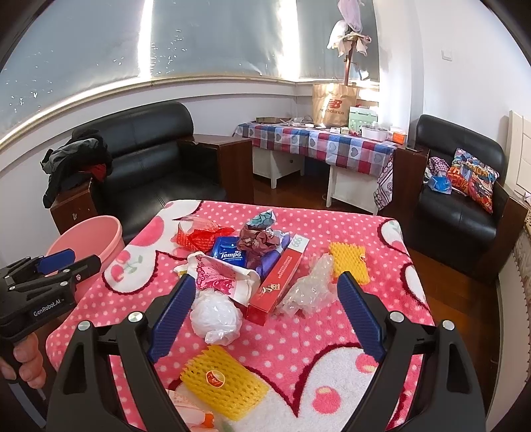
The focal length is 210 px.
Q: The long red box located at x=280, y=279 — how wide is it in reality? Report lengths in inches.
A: 1 inch
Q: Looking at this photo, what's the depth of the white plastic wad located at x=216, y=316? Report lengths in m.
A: 0.18 meters
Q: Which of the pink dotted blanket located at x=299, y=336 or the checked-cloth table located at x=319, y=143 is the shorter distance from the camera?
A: The pink dotted blanket
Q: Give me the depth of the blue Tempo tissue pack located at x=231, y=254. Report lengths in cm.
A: 28 centimeters
